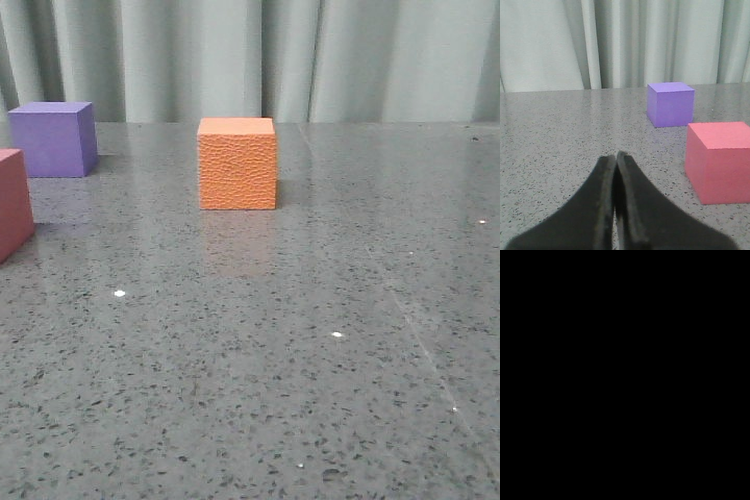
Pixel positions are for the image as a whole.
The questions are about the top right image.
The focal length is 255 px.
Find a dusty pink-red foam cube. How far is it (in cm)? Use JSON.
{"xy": [727, 162], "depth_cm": 22.5}
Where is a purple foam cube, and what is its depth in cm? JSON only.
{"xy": [670, 103], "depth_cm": 40.0}
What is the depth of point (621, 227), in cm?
8.9
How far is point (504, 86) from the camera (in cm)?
64.3
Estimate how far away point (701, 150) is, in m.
0.24
